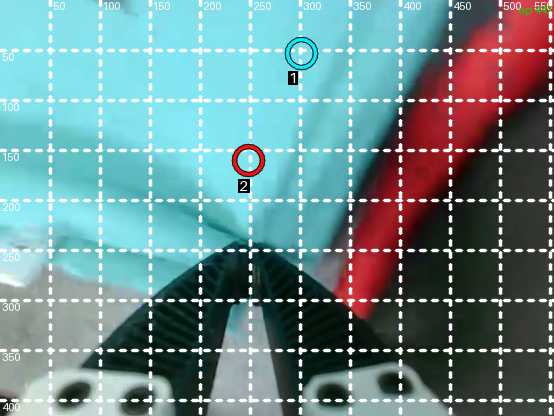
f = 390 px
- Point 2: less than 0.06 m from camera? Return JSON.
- {"result": false}
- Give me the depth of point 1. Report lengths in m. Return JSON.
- {"result_m": 0.111}
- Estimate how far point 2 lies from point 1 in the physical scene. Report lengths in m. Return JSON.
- {"result_m": 0.037}
